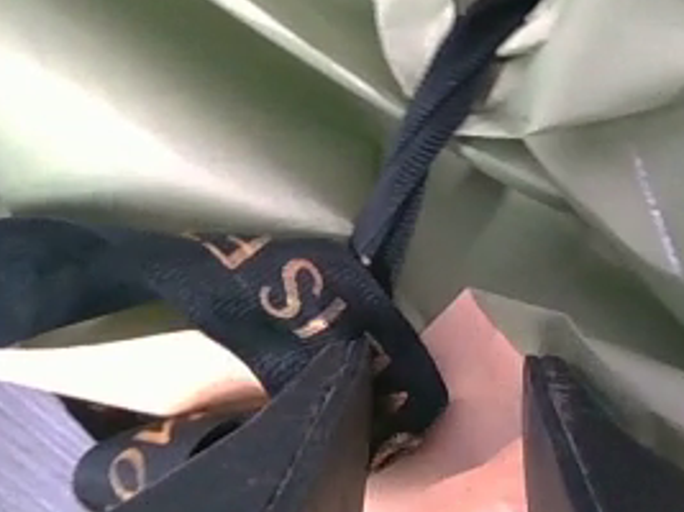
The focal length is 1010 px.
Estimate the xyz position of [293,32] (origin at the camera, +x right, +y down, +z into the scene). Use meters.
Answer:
(-0.007, -0.034, 0.153)

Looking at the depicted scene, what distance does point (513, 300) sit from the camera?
0.14 metres

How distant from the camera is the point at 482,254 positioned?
0.504 ft

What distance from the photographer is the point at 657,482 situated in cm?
9.1

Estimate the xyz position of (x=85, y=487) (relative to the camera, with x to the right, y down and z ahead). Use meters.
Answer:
(-0.045, 0.042, 0.186)

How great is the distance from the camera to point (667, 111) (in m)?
0.12

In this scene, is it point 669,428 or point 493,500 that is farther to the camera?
point 493,500

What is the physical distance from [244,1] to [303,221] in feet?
0.11

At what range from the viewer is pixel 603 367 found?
0.13 meters

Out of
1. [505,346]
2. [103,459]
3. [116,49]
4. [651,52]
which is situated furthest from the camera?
[103,459]

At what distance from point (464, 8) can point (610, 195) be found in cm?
3.7

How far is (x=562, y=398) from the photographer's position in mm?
116

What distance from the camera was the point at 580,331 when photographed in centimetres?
13.6

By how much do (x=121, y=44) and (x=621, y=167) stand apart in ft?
0.27

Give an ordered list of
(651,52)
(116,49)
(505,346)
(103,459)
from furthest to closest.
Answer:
1. (103,459)
2. (116,49)
3. (505,346)
4. (651,52)

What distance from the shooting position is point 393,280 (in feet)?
0.49

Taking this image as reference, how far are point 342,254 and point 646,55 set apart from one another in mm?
54

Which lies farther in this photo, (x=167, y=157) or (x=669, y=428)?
(x=167, y=157)

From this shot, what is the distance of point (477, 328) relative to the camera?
0.469 feet

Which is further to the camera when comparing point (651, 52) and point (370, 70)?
point (370, 70)

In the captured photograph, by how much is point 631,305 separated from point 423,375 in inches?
1.25

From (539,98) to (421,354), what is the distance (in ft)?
0.14

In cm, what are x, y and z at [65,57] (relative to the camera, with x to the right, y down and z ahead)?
(-4.2, -3.1, 16.1)
